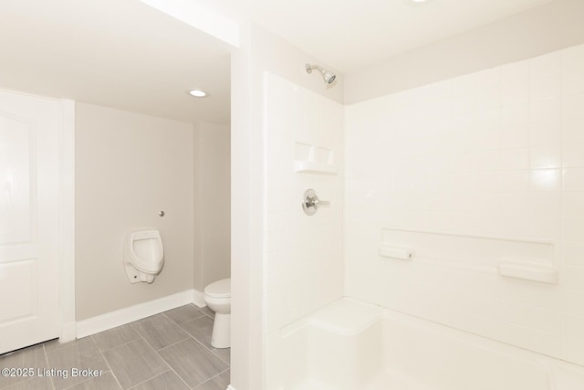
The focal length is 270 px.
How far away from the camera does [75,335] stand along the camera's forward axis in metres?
2.46

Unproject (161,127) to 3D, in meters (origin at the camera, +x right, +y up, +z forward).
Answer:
(-1.45, 0.75, 3.04)

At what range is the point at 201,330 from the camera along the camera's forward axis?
261 cm

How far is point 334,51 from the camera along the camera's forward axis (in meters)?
1.83

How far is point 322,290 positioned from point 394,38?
172cm

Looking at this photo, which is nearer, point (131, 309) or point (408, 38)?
point (408, 38)

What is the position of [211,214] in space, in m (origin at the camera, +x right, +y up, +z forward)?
(-0.97, -0.23, 3.29)

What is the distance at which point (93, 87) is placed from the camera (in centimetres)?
216

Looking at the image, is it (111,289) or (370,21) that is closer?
(370,21)

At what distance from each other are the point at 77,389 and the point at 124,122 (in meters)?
2.26

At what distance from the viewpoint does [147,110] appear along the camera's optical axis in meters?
2.76

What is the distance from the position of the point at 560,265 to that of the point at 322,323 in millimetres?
1300

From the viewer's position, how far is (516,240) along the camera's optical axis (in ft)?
4.82

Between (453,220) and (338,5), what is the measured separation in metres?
1.36

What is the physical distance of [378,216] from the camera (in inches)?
78.1

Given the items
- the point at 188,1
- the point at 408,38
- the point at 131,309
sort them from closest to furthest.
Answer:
the point at 188,1
the point at 408,38
the point at 131,309

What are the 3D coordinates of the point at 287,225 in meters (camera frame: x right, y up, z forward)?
(-0.03, -0.19, 1.69)

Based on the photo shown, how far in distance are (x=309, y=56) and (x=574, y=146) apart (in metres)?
1.53

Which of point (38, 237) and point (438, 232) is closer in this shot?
point (438, 232)

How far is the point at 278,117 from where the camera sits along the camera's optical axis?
1618mm

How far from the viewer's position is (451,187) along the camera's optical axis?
167cm

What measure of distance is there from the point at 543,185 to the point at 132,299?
3.44 metres

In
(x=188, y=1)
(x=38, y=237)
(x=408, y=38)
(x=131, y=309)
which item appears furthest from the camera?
(x=131, y=309)
